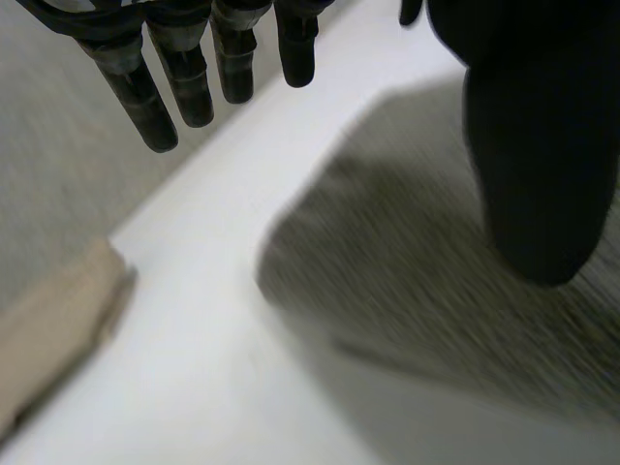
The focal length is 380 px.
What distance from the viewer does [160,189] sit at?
0.670m

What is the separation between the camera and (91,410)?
0.970ft

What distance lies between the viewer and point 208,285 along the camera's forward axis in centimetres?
32.4

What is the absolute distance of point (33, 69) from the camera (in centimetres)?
54.3

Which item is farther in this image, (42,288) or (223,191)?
(223,191)

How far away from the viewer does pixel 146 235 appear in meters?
0.519

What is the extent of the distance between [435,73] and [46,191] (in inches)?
22.97

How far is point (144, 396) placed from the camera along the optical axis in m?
0.269

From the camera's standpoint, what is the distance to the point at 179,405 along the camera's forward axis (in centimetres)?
24.4

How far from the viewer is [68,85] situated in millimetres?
569

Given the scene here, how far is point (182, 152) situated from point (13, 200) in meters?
0.264

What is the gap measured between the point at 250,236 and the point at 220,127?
1.403 ft

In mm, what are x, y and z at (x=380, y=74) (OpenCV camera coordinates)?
(77, -180, 420)

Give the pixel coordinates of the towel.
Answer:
(436, 271)

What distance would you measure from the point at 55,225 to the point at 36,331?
1.081 feet

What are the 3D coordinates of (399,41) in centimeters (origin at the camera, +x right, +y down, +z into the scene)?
(10.7, -23.6, 45.8)

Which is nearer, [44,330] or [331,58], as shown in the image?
[44,330]

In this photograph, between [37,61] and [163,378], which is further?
[37,61]
